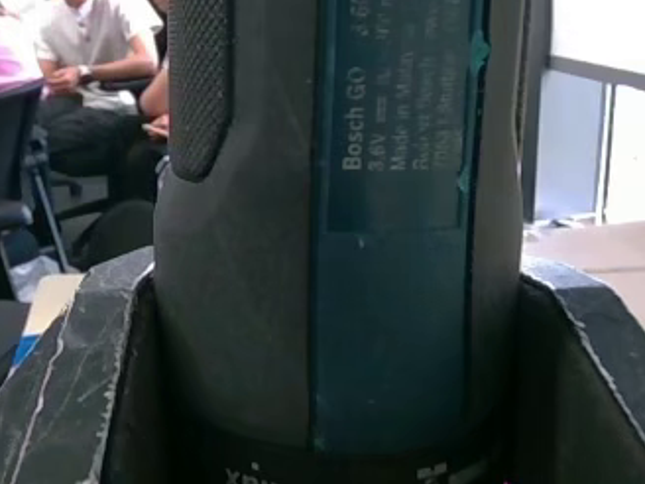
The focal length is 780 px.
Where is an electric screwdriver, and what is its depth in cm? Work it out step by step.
Position in the image: (339, 225)
Opposite edges: (169, 174), (517, 184)
Apparent size = sqrt((517 - 169)^2 + (184 - 174)^2) = 348 px
Real size ≈ 3.2 cm
Depth = focal length * real size / apparent size = 780 * 3.2 / 348 = 7.2 cm
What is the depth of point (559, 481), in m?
0.070
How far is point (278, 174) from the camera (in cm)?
6.5
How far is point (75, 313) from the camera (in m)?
0.074
